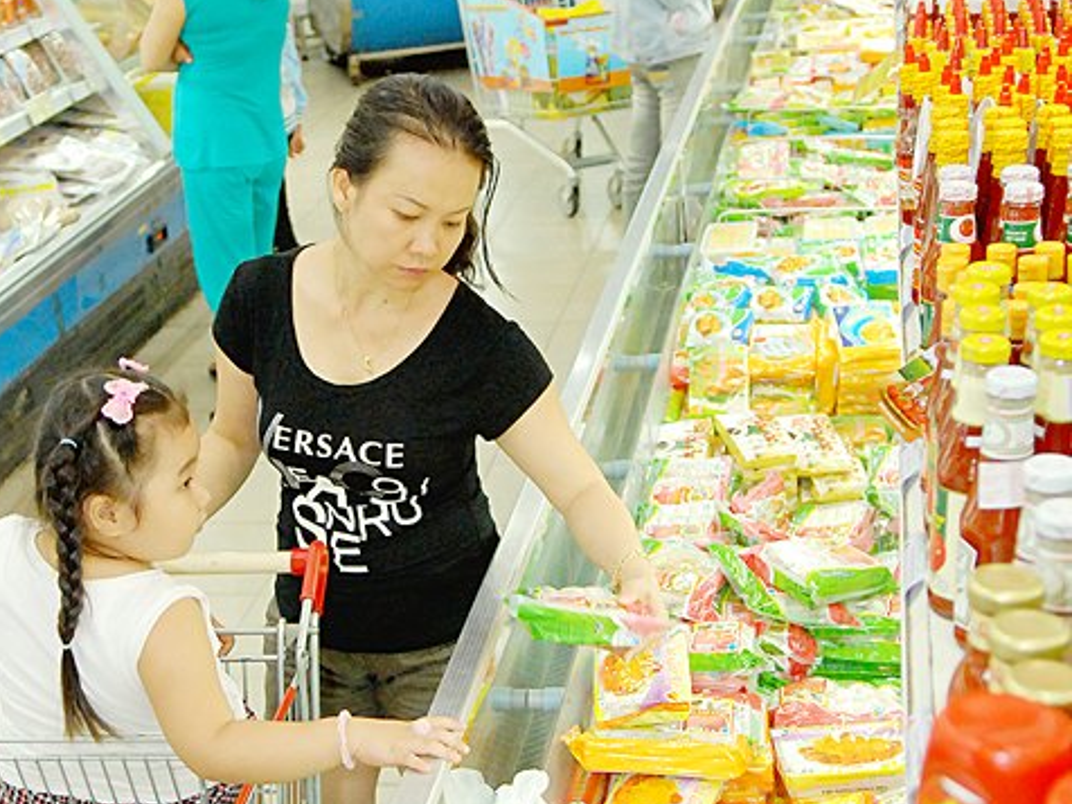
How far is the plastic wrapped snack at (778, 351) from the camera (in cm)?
315.2
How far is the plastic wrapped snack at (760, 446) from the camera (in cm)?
285.4
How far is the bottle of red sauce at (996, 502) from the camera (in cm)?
130.9
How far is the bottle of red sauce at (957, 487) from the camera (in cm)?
146.3
